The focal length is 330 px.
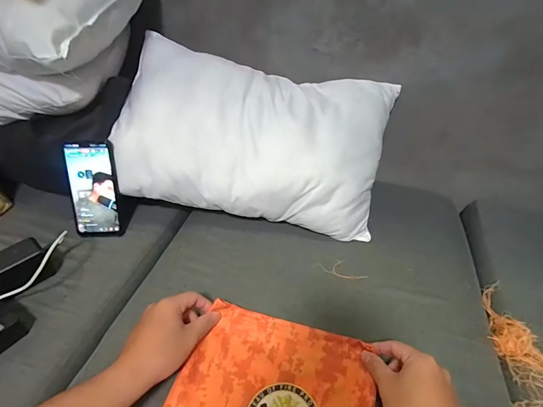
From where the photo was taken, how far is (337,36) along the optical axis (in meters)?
0.614

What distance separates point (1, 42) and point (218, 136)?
1.055ft

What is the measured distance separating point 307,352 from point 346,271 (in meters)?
0.160

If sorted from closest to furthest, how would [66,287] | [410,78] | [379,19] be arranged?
[66,287] < [379,19] < [410,78]

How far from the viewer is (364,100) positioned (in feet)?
1.967

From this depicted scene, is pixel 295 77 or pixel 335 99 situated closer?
pixel 335 99

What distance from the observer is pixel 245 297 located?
492 mm

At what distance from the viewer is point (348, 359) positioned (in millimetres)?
427

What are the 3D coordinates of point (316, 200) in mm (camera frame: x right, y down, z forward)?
(75, -6, 555)

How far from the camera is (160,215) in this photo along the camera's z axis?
0.650 m

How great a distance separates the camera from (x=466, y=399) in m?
0.405

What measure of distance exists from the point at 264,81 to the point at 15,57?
37.8cm

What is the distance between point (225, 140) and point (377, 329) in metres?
0.372

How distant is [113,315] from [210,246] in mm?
180

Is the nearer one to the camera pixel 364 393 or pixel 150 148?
pixel 364 393

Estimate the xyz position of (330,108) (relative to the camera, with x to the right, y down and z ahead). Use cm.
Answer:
(10.4, -16.8, 58.6)

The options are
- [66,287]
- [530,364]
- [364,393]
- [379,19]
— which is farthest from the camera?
[379,19]

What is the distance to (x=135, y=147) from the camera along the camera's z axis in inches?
21.60

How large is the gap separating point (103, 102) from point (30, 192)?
0.277 meters

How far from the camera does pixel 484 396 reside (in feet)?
1.333

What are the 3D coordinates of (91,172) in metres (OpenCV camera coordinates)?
(-0.305, -0.052, 0.561)

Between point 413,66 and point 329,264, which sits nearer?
point 329,264

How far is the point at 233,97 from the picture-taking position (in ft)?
1.899
